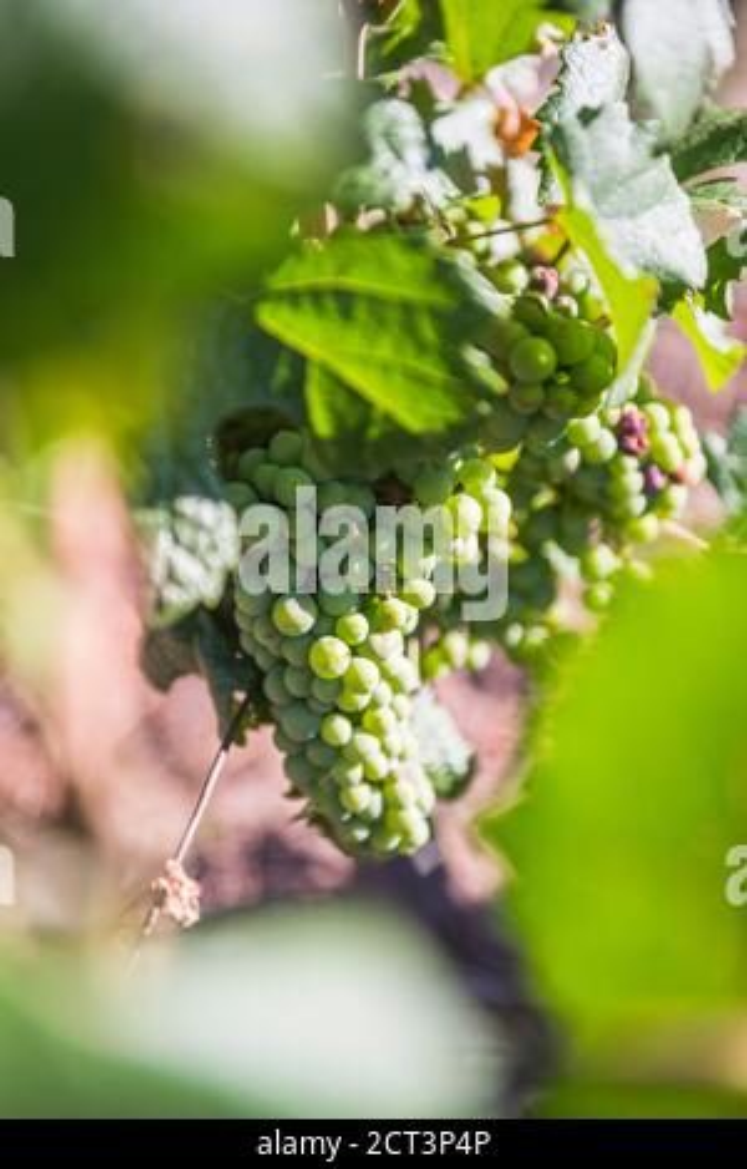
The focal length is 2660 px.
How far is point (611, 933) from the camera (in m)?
0.433
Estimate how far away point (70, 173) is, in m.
0.434
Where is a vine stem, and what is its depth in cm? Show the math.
Position in the image: (192, 821)
Opposite edges: (130, 970), (247, 694)
Span in pixels = √((247 - 130)² + (970 - 694)²) = 300 px
Real span ≈ 10.7 cm
Depth = focal length × real span / span in pixels = 2660 × 10.7 / 300 = 94.9 cm
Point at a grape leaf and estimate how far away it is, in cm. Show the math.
Position in the image: (387, 322)
Opposite edges: (282, 267), (484, 387)
Span in pixels = √((484 - 282)² + (387 - 267)²) = 235 px
Real span ≈ 7.6 cm
Depth = focal length × real span / span in pixels = 2660 × 7.6 / 235 = 86.0 cm
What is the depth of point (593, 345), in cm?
88.3
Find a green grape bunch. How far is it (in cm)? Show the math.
Position in the image: (357, 651)
Opposite edges: (357, 482), (357, 851)
Span in pixels = 851 - 482 = 369 px
Real span ≈ 12.9 cm
Depth = focal length × real span / span in pixels = 2660 × 12.9 / 369 = 93.0 cm
